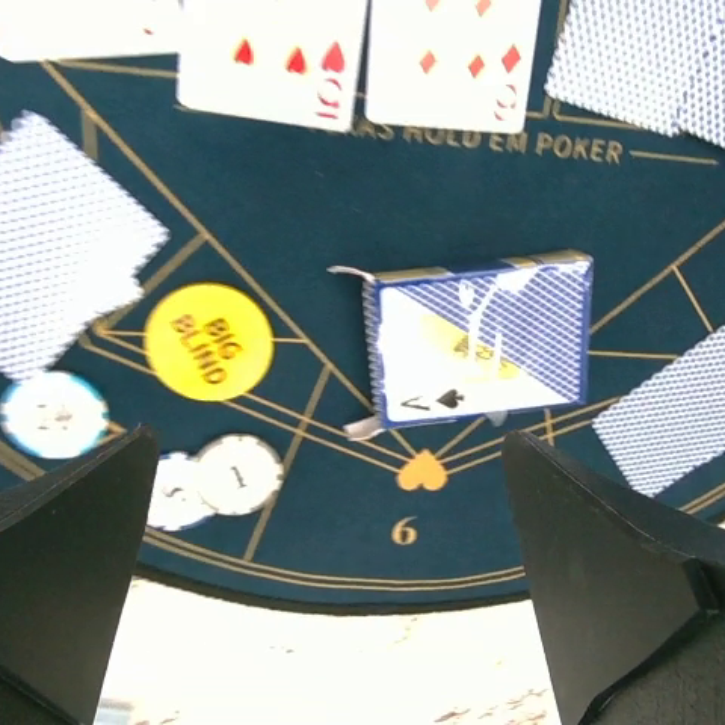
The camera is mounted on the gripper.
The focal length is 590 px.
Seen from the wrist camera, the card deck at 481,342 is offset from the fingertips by 59 mm right.
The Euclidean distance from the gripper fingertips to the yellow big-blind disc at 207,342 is 114 mm.
